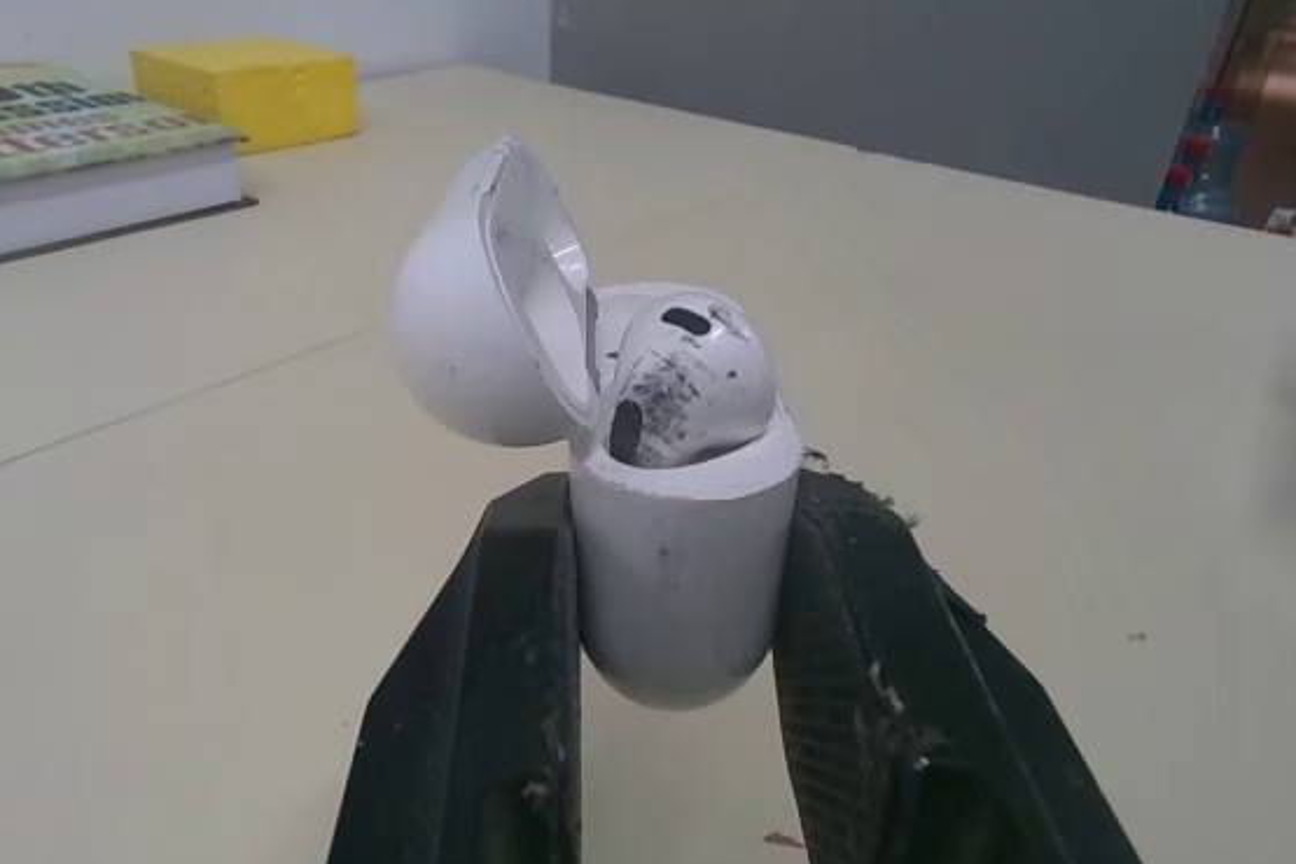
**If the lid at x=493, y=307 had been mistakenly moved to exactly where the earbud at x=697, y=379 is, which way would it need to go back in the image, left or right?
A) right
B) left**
B) left

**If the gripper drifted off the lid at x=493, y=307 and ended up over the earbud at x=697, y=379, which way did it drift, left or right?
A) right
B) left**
A) right

